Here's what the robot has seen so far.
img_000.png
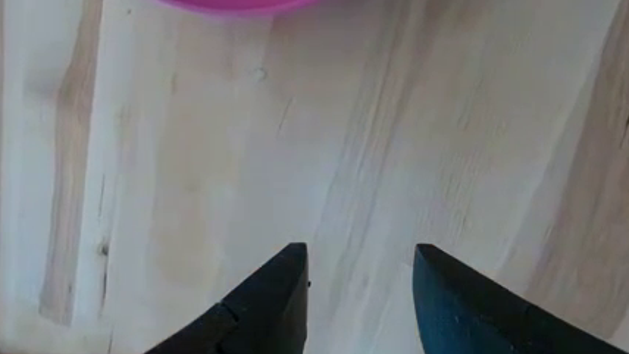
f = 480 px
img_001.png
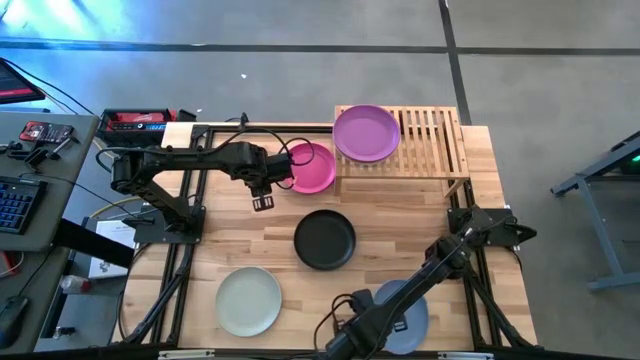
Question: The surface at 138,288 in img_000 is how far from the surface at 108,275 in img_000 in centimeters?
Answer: 2.1

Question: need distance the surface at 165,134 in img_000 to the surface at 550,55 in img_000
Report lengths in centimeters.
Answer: 18.4

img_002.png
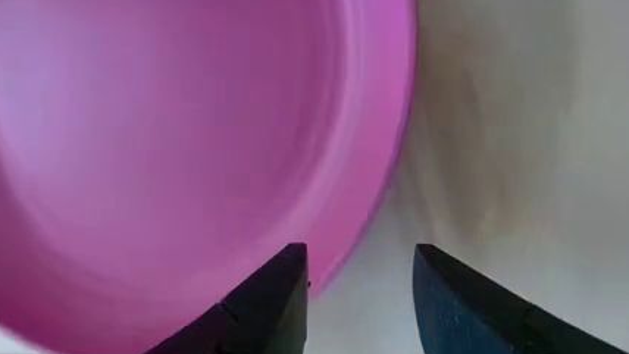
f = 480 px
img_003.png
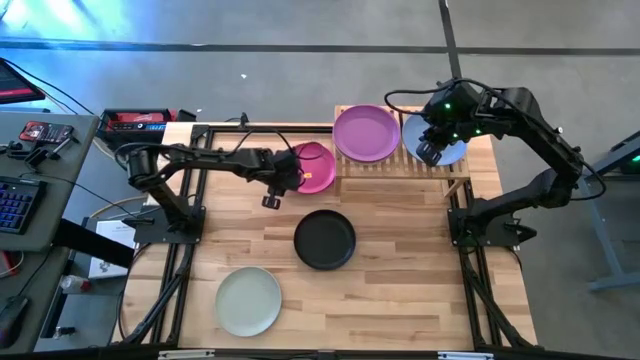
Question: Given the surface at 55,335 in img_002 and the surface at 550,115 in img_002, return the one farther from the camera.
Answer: surface at 55,335 in img_002

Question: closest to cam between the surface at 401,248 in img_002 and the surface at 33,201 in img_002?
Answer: surface at 401,248 in img_002

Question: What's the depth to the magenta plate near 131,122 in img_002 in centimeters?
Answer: 16.4

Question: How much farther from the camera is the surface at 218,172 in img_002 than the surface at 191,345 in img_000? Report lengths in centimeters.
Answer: 9.6

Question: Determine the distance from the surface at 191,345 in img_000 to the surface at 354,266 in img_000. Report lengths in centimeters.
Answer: 18.4

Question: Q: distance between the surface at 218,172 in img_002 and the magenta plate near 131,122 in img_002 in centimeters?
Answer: 3.6

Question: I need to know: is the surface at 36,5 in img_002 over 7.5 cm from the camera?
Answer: Yes

